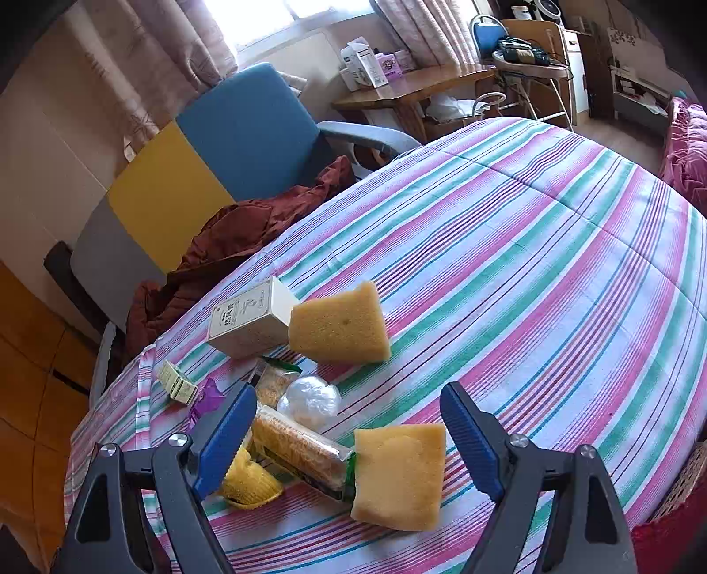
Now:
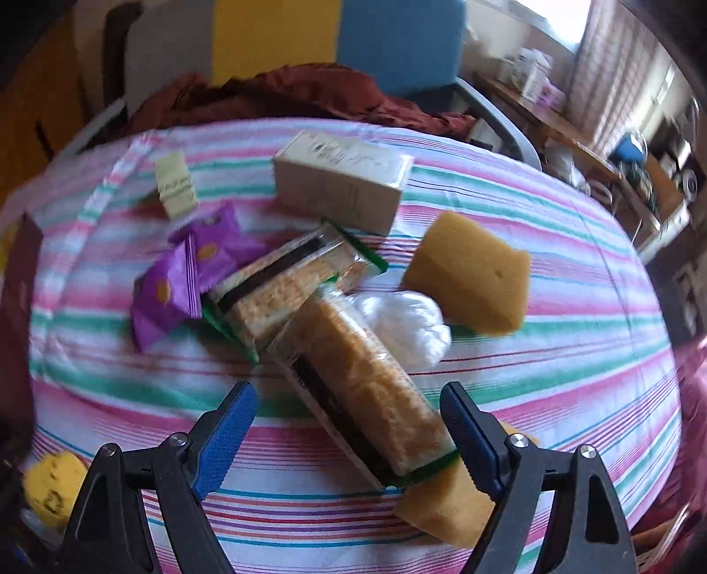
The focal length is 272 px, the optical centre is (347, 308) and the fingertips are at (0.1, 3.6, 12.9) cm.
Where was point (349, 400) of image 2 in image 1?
[290, 459]
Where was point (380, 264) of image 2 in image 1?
[293, 365]
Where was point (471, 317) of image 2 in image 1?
[358, 360]
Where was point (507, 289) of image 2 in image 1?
[360, 326]
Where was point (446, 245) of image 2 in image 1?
[300, 333]
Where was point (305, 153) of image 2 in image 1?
[219, 326]
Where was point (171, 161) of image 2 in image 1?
[165, 369]
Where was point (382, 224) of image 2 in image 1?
[287, 334]
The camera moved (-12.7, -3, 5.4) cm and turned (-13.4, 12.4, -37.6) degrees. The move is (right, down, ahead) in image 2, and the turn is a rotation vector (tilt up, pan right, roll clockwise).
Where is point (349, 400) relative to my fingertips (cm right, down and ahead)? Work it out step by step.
Same point in image 1: (290, 459)
Lens distortion: too large to triangulate
Depth ~ 12.1 cm
Right of the camera ~ 0.1 cm
Down from the camera ~ 4.3 cm
From the fingertips = (right, down, depth) - fingertips = (0.1, 4.3, 12.1) - (0.1, 3.6, 12.9) = (0.0, 0.7, -0.8) cm
Between the fingers? yes
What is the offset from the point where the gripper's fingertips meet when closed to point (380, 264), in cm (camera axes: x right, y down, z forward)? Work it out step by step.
Same point in image 1: (293, 365)
Lens distortion: small
Without the rotation = (293, 365) rotated by (13.4, -12.4, 37.6) degrees = (227, 239)
Parallax in x = 227 - 380 = -153 px
Pixels from centre = 227 - 347 = -120 px
Depth = (focal length * move right - pixels from centre * move ahead) / parallax = (272 * (-12.7) - (-120) * 5.4) / (-153) = (-3454.4 - (-648)) / (-153) = -2806.4 / (-153) = 18.3 cm
Right of the camera = (x - centre x) * depth / focal length = (380 - 347) * 18.3 / 272 = 2.2 cm
Down from the camera = (y - centre y) * depth / focal length = (264 - 308) * 18.3 / 272 = -3.0 cm
From the fingertips = (right, down, depth) - fingertips = (2.2, -3.0, 18.3) - (0.1, 3.6, 12.9) = (2.1, -6.6, 5.4) cm
Between the fingers? no
